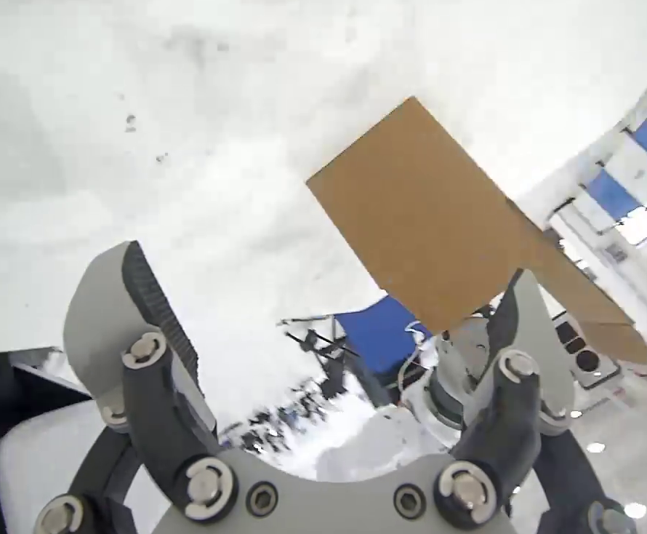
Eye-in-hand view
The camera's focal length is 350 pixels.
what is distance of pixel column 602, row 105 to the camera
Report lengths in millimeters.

Somewhere near 424 millimeters.

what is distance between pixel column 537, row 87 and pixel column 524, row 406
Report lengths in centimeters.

Around 30.8 centimeters.

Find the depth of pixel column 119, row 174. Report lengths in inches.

Looks like 5.3 inches.

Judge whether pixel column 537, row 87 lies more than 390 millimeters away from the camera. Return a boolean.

False

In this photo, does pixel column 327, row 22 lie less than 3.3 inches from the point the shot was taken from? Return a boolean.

False

